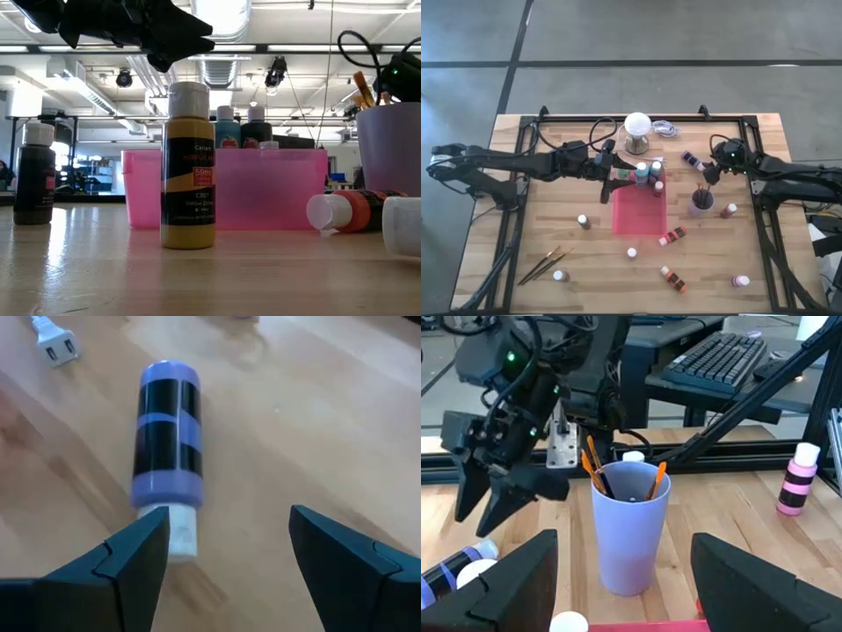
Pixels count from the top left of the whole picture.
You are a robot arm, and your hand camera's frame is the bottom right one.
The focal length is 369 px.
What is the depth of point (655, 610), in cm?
38.3
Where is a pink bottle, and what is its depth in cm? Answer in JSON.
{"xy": [799, 479], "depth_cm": 48.2}
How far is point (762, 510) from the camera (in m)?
0.521
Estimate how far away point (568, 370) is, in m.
0.441
